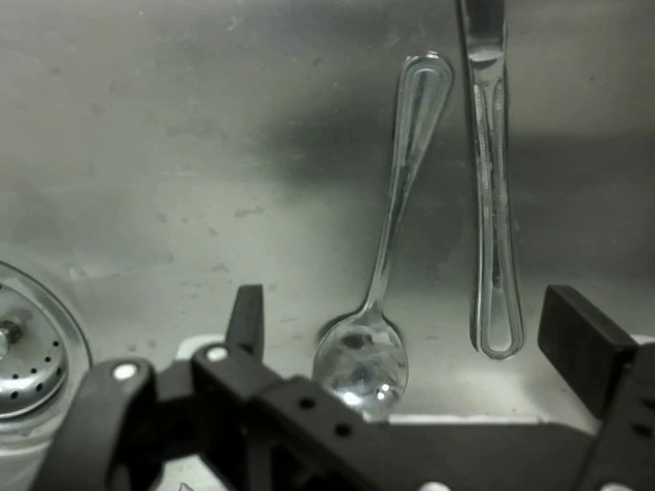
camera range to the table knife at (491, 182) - 214 mm.
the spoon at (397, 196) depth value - 216 mm.
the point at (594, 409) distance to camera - 135 mm.
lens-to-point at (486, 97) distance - 201 mm.
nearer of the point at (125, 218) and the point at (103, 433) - The point at (103, 433).
